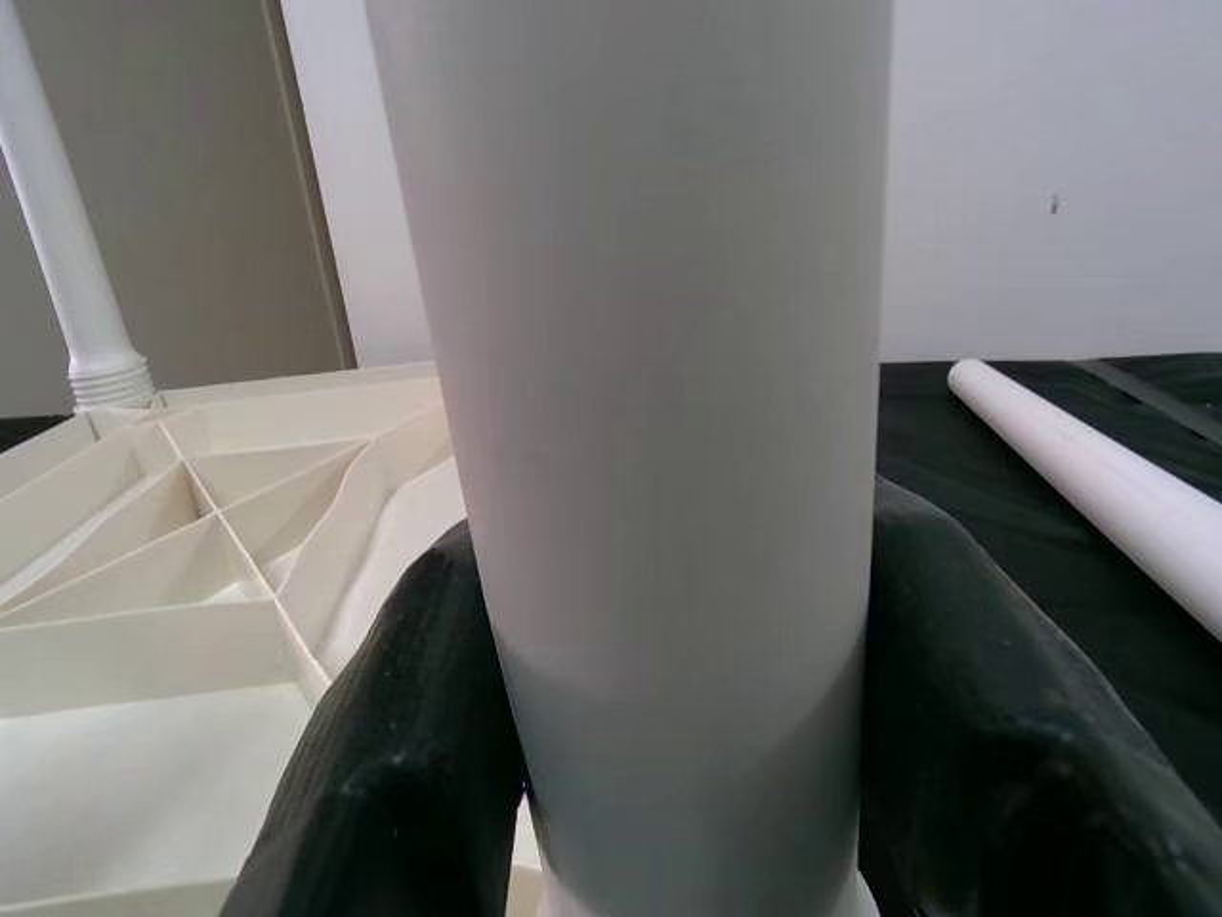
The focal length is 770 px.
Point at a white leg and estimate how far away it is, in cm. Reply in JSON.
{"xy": [718, 457], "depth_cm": 5.4}
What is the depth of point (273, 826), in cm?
5.8
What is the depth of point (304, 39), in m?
0.552
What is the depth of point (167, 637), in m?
0.276
